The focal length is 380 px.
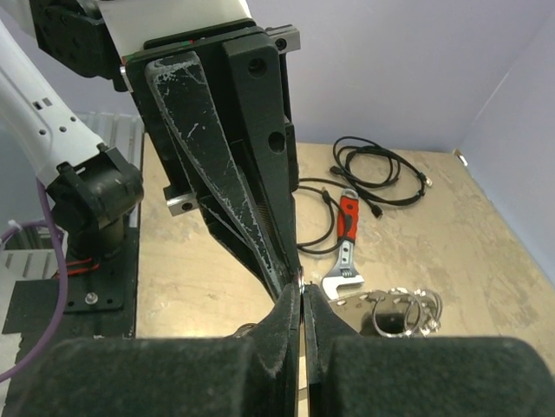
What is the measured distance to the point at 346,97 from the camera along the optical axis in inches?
29.85

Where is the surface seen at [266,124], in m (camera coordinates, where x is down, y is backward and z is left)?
(-0.036, -0.163, 0.004)

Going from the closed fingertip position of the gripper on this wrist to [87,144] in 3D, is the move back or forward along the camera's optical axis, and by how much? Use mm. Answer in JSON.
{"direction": "forward", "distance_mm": 271}

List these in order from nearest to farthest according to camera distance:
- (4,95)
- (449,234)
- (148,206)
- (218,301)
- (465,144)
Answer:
(4,95) < (218,301) < (148,206) < (449,234) < (465,144)

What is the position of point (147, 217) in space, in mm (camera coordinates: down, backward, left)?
(14, -575, 191)

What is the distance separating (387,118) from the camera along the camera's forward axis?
818 millimetres

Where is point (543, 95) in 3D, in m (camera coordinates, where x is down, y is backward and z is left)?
(-0.225, -0.708, -0.532)

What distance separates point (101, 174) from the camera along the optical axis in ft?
1.37

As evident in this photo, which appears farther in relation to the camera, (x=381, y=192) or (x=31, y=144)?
(x=381, y=192)

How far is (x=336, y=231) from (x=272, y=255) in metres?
0.47

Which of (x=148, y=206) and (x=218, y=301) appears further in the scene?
(x=148, y=206)

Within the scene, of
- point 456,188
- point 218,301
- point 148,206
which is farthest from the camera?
point 456,188

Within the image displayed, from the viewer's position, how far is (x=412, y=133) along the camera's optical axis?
0.86 m

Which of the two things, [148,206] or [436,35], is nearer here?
[148,206]

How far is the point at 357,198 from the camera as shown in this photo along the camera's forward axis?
0.68 meters

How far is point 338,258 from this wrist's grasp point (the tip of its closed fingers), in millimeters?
445

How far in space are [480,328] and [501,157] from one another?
1.408 ft

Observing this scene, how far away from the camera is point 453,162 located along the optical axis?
2.872 ft

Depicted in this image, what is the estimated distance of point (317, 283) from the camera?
0.55 metres

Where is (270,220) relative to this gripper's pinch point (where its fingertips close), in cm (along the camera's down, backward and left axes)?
(-2.3, -2.6, 1.3)

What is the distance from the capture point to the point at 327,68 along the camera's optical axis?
0.70 meters

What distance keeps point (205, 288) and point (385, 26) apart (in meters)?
0.55

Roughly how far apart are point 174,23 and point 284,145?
0.06m

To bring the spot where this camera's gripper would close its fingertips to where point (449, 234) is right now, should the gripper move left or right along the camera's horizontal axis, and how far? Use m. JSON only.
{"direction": "right", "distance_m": 0.317}

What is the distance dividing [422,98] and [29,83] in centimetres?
70.1

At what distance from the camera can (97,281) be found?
0.48m
